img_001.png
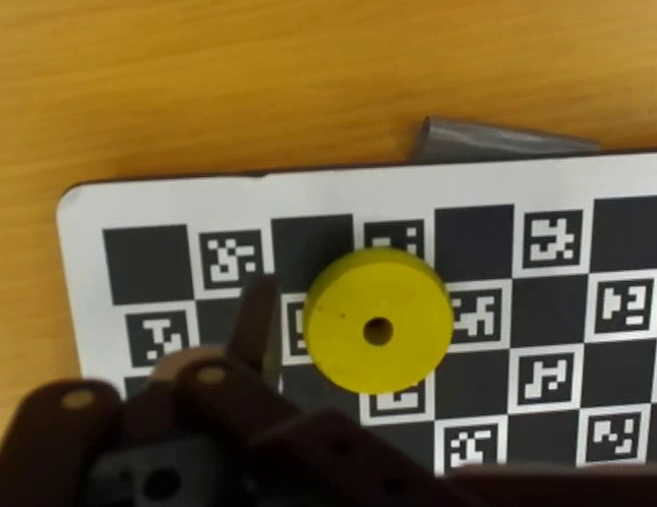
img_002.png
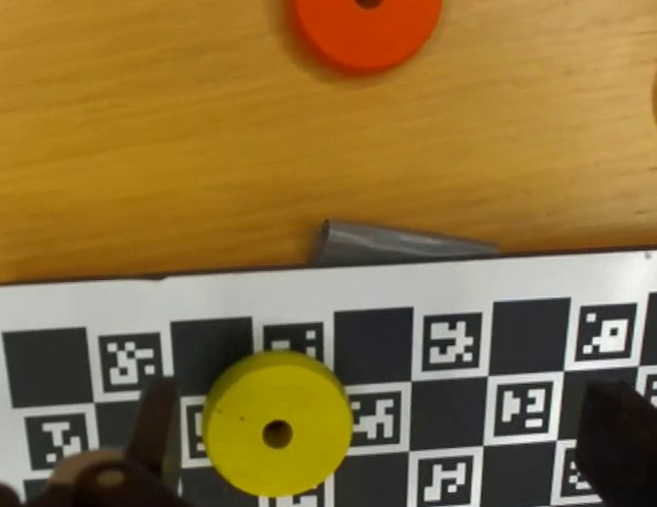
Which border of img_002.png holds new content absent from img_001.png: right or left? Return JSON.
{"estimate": "right"}
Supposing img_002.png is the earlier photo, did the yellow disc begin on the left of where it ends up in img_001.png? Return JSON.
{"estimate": "yes"}
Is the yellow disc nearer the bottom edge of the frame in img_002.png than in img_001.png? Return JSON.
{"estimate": "yes"}
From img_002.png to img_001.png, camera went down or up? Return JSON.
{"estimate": "down"}
